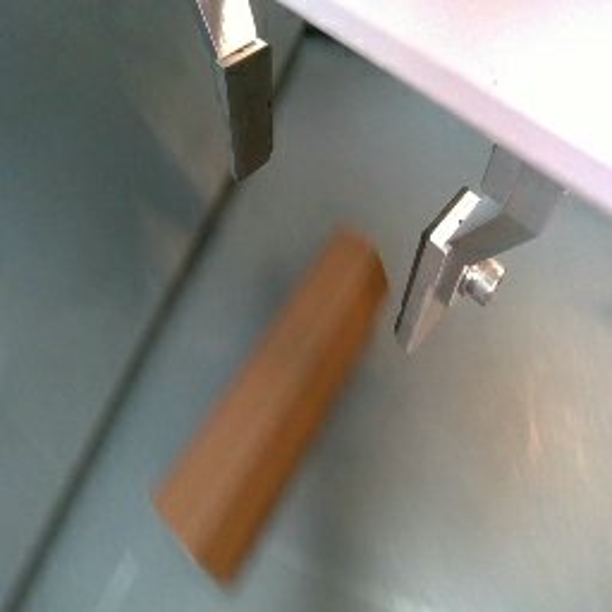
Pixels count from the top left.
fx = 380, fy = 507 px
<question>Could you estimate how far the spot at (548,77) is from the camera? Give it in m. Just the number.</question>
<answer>0.060</answer>
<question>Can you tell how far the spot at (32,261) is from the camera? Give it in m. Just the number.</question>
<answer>0.132</answer>
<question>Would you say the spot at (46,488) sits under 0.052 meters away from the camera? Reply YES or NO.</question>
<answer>NO</answer>
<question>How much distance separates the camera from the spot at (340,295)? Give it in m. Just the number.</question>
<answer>0.134</answer>
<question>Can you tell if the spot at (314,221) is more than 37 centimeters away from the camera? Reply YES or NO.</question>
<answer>NO</answer>
